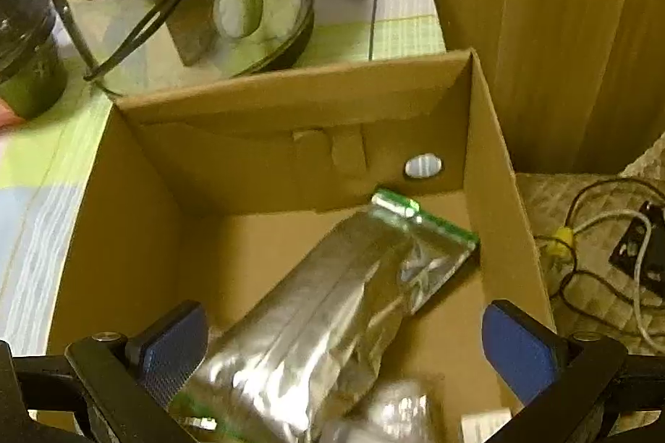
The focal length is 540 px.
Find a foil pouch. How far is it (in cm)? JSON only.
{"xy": [319, 328], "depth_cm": 26.2}
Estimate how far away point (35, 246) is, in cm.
39.8
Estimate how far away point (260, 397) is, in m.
0.250
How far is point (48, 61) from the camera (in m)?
0.464
